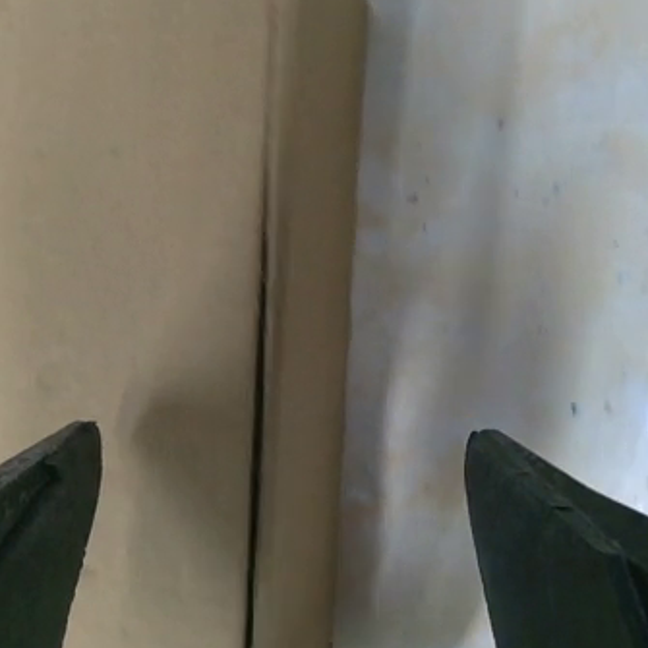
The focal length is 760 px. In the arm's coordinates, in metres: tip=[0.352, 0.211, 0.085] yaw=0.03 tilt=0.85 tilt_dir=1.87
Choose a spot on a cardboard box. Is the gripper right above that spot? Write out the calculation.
Cardboard box: at (16, 157)
Where the gripper would land: (281, 445)
Error right in the image ≈ -0.059 m
Error up in the image ≈ 0.060 m
Image right, in the arm's axes = (cos(yaw), sin(yaw)) = (cos(0.03), sin(0.03)) = (1.000, 0.030)
Image up, in the arm's axes = (-sin(yaw), cos(yaw)) = (-0.030, 1.000)
Move = error right × image right + error up × image up = -0.059 × (1.000, 0.030) + 0.060 × (-0.030, 1.000) = (-0.061, 0.058) m
Goal = tip + move = (0.352, 0.211) + (-0.061, 0.058) = (0.291, 0.269) m
Length of the move = √((-0.061)² + 0.058²) = 0.084 m
Lined up (within 0.02 m)? 0.084 ≥ 0.02, so no
